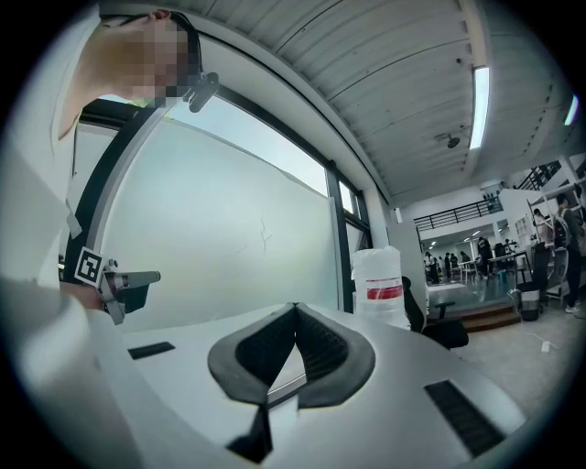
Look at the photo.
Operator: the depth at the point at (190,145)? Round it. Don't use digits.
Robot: Twenty-four inches
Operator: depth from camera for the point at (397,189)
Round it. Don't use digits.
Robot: One hundred two inches
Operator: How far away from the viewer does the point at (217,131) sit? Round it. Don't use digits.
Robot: Twenty-nine inches
